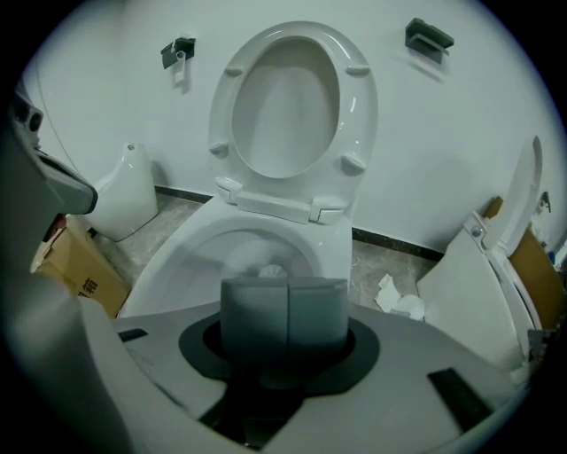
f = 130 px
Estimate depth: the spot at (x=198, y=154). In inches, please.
28.0

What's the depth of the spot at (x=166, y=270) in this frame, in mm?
193

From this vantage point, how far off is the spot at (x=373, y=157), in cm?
47.3

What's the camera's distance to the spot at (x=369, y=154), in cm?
19.8

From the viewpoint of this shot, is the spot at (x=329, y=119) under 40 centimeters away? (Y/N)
Y.

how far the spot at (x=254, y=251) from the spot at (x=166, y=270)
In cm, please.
23.6

